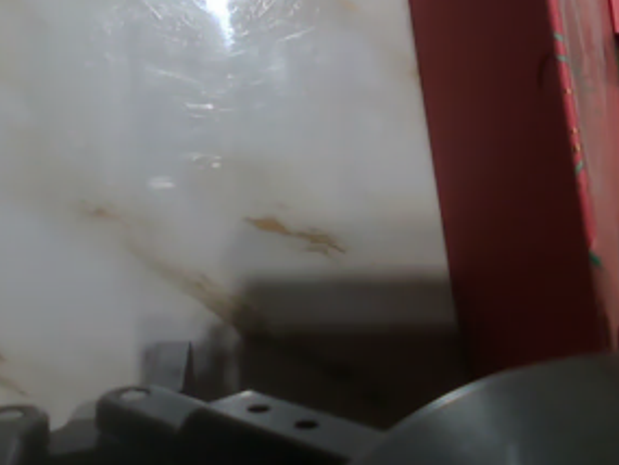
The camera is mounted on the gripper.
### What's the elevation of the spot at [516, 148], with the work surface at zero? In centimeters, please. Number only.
5

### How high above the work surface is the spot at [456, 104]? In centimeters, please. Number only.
2

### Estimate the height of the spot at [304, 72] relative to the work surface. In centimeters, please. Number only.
0

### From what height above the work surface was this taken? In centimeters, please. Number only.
43

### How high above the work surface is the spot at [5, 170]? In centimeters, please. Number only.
0

